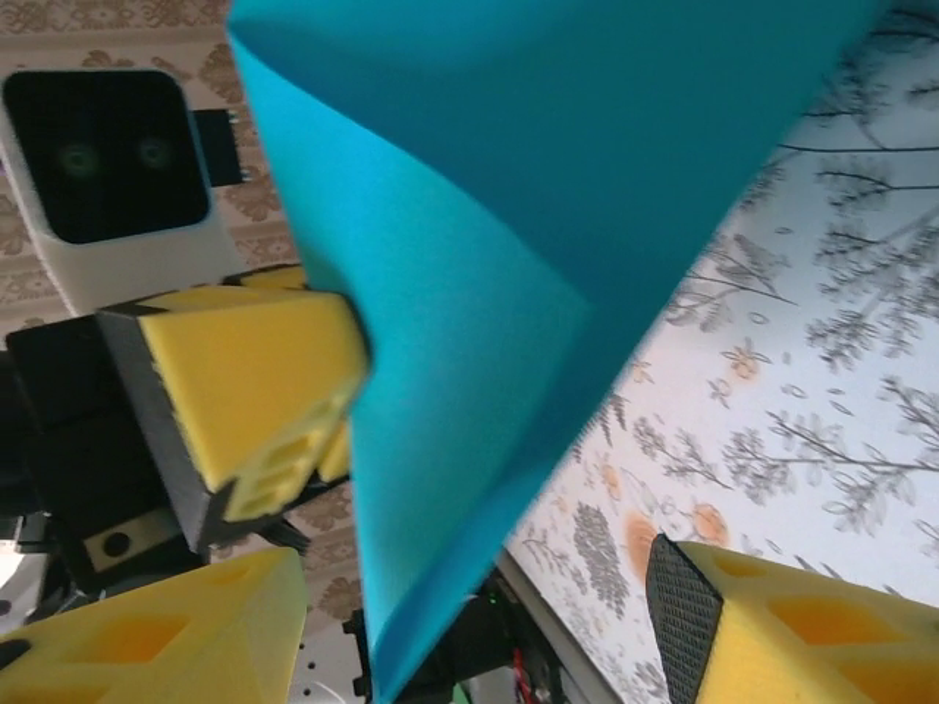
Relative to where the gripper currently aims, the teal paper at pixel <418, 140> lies 9 mm to the left and 65 mm up.
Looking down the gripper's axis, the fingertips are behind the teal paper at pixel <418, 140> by 13 mm.
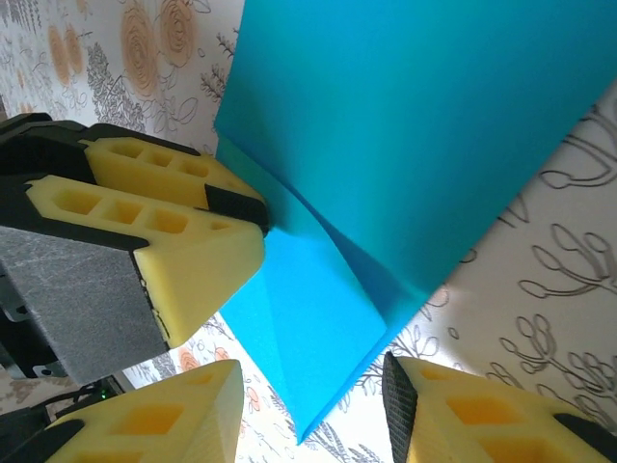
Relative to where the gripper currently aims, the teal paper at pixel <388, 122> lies 18 mm to the right and 57 mm up.
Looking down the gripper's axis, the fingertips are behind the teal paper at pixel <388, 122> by 25 mm.
